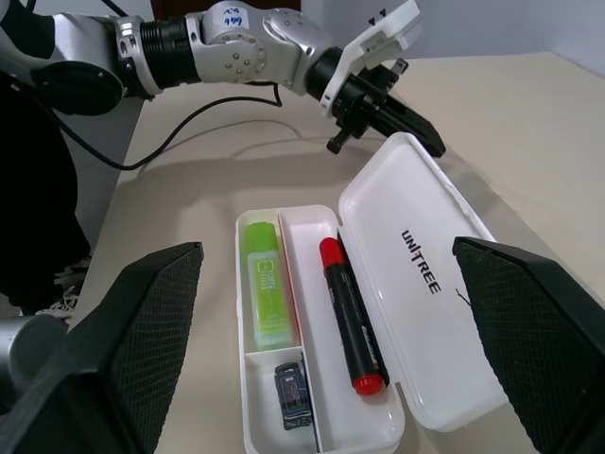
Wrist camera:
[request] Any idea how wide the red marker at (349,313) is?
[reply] Approximately 20 mm
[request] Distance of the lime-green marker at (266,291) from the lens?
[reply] Approximately 255 mm
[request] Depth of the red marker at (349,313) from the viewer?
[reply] Approximately 242 mm
